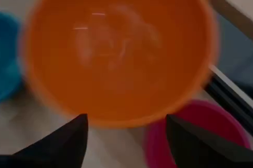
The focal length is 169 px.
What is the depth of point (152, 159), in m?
0.201
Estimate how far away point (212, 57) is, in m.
0.184
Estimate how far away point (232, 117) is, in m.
0.206
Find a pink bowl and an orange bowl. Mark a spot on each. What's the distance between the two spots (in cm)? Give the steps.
Pink bowl: at (212, 123), depth ≈ 21.4 cm
Orange bowl: at (116, 55), depth ≈ 25.6 cm
Offset across the image ≈ 15.4 cm
Depth offset = 25.6 − 21.4 = 4.2 cm
Straight-line distance = √(offset across the image² + depth offset²) = √(15.4² + 4.2²) = 16.0 cm
